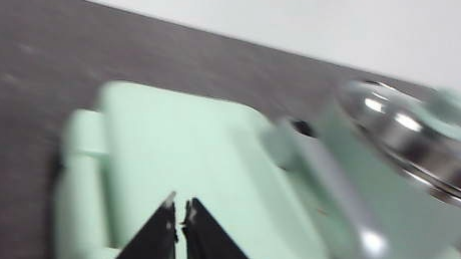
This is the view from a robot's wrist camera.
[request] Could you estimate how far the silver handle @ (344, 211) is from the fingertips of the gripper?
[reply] 200 millimeters
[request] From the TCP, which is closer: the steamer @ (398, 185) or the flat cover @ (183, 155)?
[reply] the flat cover
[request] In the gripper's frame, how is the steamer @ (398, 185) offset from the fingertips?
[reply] right by 156 millimeters, down by 99 millimeters and forward by 184 millimeters
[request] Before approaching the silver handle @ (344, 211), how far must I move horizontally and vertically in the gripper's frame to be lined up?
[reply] right by 103 millimeters and down by 94 millimeters
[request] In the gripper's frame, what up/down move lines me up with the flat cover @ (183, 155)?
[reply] down by 80 millimeters
